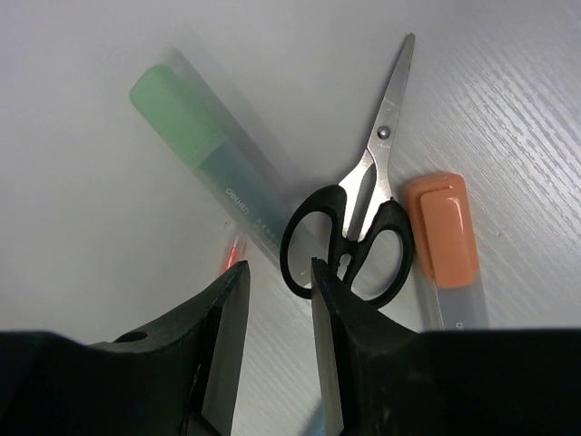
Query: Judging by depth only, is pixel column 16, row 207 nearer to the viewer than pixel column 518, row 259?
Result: No.
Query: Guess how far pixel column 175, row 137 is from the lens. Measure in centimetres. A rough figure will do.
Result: 16
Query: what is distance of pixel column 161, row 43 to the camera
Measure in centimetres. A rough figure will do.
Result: 16
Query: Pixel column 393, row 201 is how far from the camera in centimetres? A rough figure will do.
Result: 15
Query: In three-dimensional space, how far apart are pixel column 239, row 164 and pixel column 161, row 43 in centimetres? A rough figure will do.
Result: 7
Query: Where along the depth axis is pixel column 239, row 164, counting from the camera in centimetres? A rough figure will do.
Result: 16
